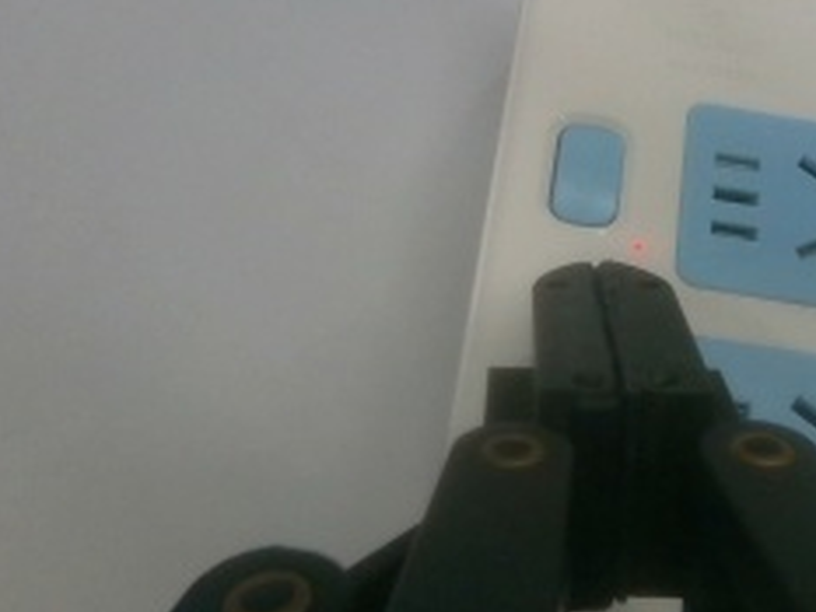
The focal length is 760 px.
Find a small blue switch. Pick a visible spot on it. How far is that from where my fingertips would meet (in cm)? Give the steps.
Where the fingertips would meet: pixel (587, 320), depth: about 11.2 cm
Small blue switch: pixel (586, 155), depth: about 13.1 cm
Forward = object depth - fingertip depth = 13.1 - 11.2 = 1.9 cm
Right of the fingertips: about 0.1 cm
Down from the fingertips: about -2.7 cm
Distance = sqrt(forward^2 + right^2 + down^2) = sqrt(1.9^2 + 0.1^2 + (-2.7)^2) = 3.3 cm
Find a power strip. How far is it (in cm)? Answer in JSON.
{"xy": [702, 134], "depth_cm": 13.3}
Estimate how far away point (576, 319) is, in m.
0.09
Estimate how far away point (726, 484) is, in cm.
6.6
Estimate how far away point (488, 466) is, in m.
0.07
